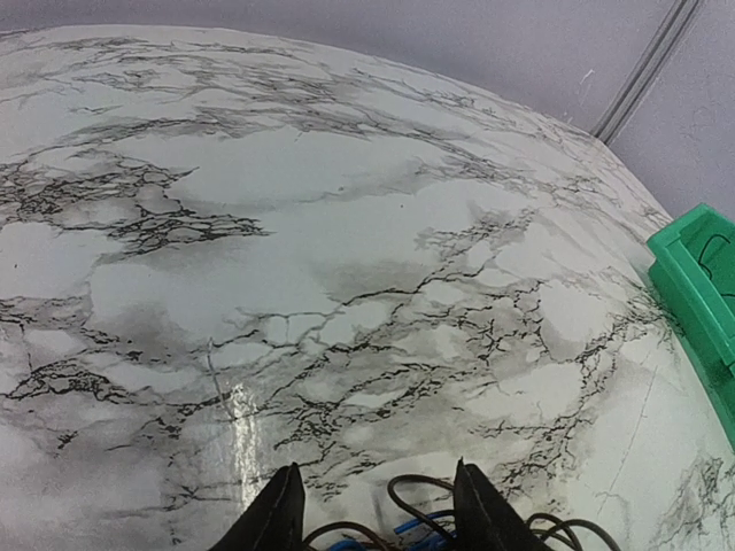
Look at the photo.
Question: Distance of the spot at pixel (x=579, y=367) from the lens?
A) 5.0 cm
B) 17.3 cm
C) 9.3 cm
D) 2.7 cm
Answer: B

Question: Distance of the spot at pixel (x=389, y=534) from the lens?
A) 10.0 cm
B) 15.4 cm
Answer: A

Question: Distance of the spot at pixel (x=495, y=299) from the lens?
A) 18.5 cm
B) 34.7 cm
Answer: A

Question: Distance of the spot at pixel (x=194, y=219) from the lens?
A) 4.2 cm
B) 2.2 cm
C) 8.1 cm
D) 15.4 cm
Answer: D

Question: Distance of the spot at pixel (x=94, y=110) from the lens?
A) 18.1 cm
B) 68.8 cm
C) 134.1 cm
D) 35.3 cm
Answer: A

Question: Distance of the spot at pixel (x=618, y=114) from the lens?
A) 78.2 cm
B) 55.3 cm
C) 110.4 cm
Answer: B

